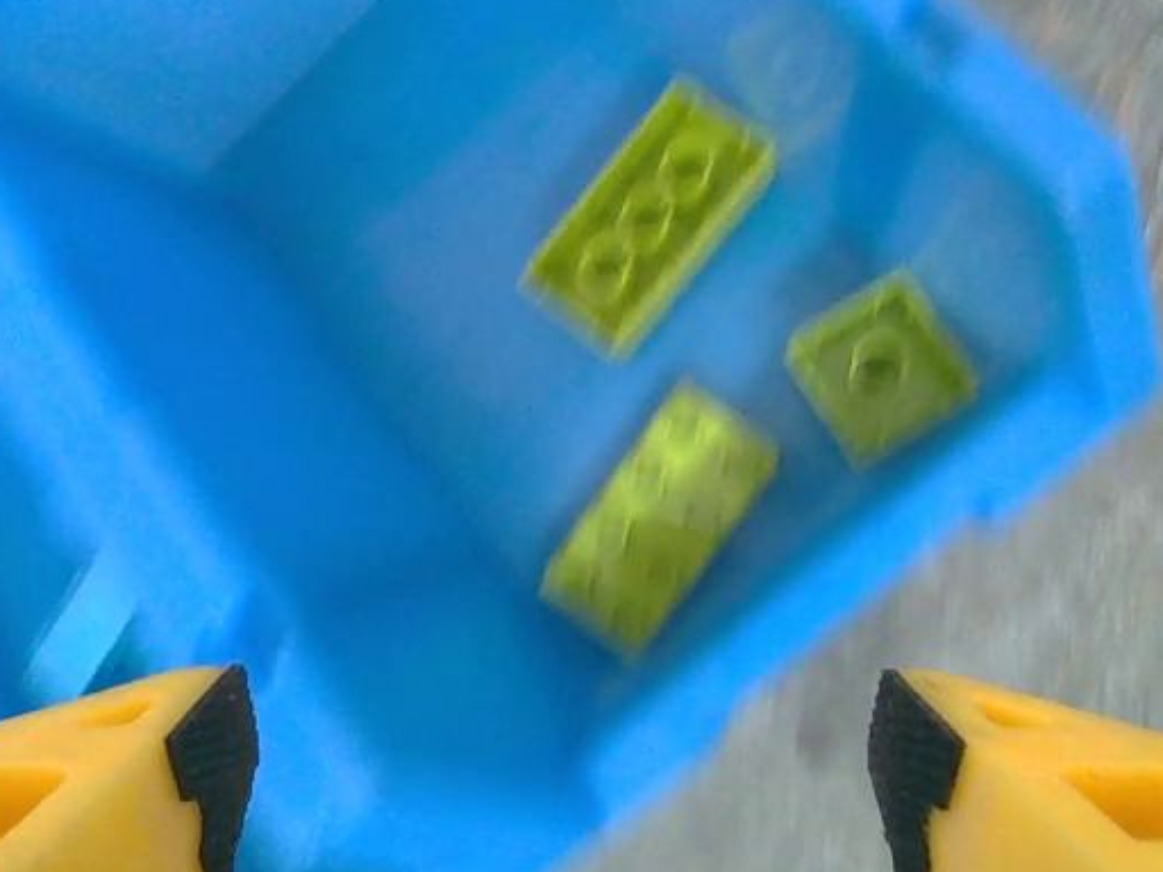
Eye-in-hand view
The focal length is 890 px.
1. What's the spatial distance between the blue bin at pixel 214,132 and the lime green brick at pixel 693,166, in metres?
0.149 m.
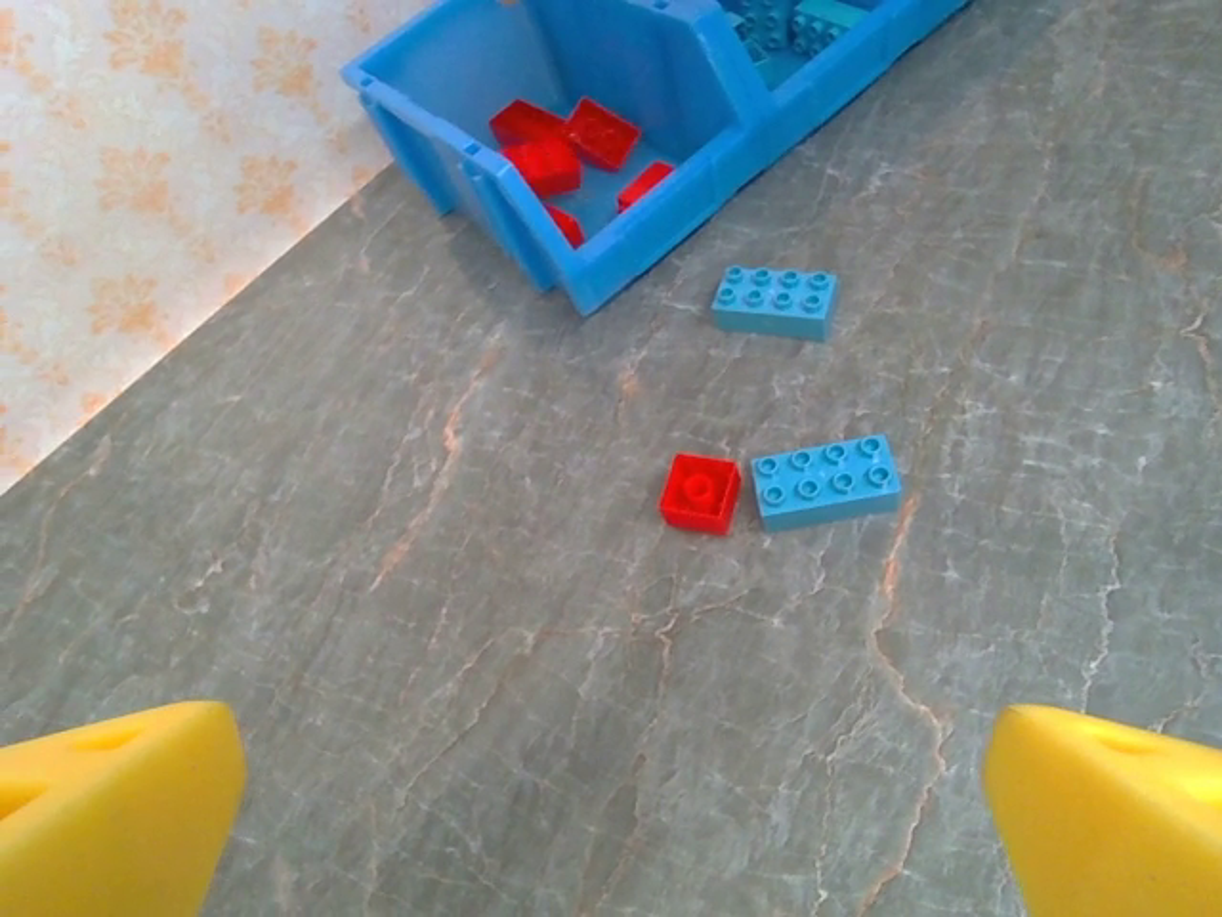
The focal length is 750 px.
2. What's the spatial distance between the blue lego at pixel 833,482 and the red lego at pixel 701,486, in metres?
0.062 m.
